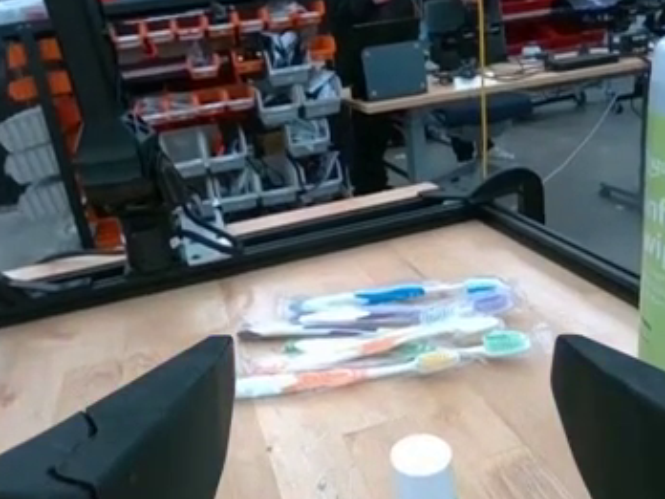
1. What's the left-right and up-down distance between where the gripper is pointing and the white cap at 421,457 in centimeters? Just the number. Positive means right and down.
(+2.3, +9.3)
2. Do we move right or left to line up with the toothbrush at 421,289?
right
3. find the forward offset of the toothbrush at 421,289 from the fingertips along the gripper's pointing direction
[centimeters] Just the number.
40.8
